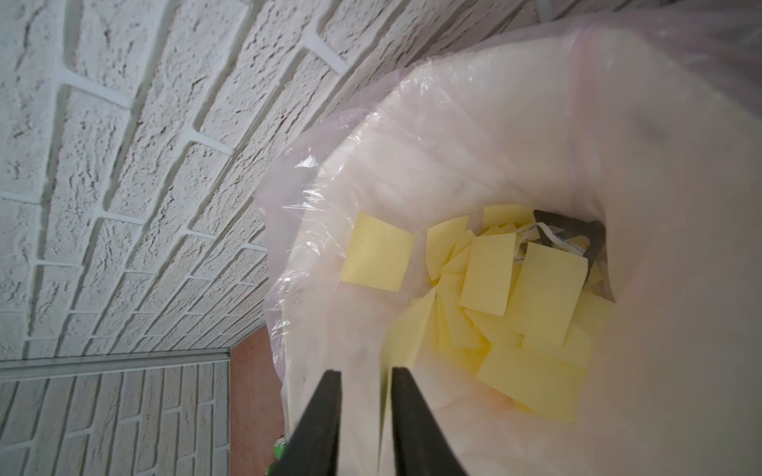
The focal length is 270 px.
> Please tell me the depth of the pale yellow sticky note located at 490,260 as seen from the camera. In centimeters, please. Digits only.
28.0
> Must the end effector translate rightward to align with the pale yellow sticky note located at 490,260? Yes or no?
Yes.
